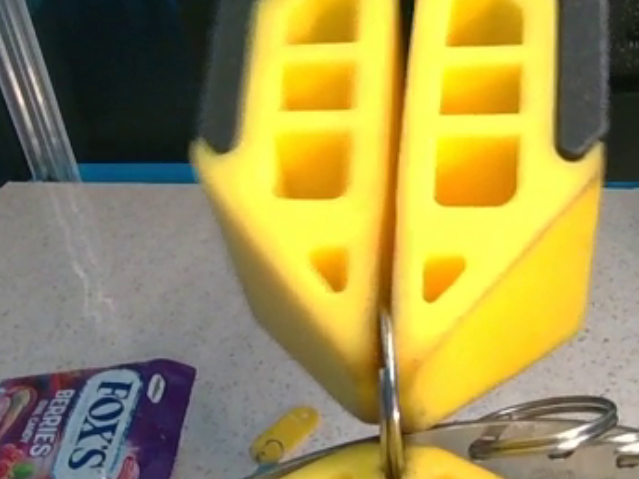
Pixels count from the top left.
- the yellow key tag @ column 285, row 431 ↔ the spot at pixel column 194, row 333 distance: 5.4 inches
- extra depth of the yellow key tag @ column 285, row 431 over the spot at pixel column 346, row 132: 13.6 inches
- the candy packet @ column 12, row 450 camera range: 16.4 inches
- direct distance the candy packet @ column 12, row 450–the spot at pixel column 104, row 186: 17.2 inches
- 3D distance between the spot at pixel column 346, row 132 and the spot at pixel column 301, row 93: 0.5 inches
